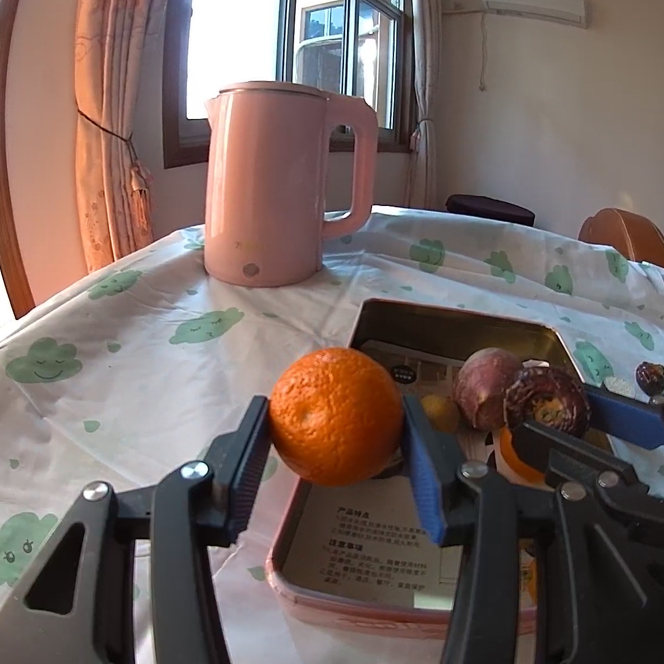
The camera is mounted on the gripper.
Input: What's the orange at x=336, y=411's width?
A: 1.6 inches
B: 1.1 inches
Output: A: 1.6 inches
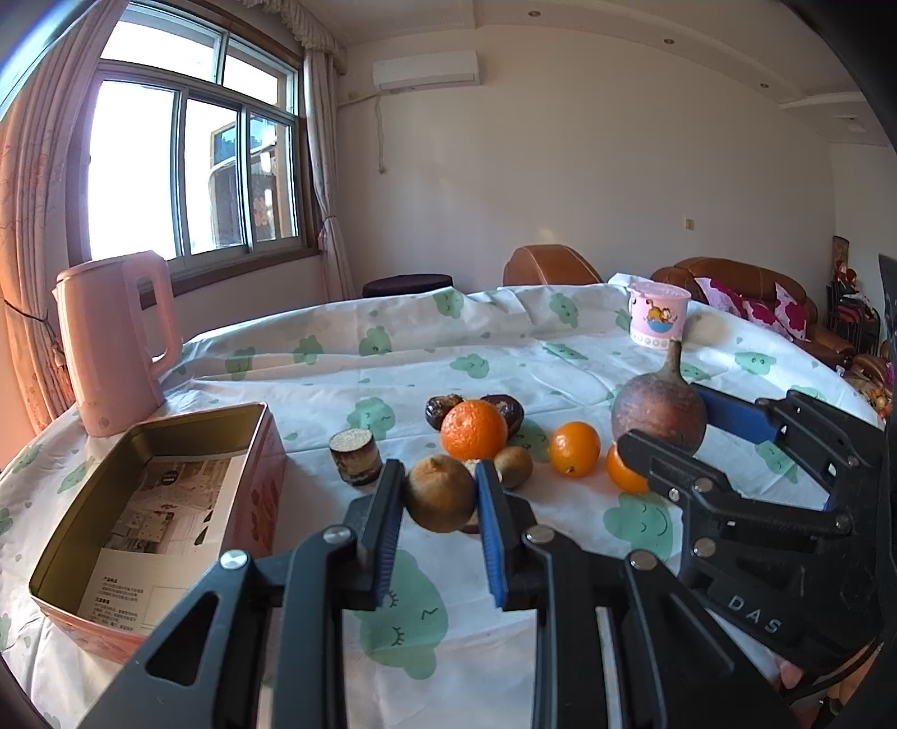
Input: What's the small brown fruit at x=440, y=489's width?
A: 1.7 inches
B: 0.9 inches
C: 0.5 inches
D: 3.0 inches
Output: B: 0.9 inches
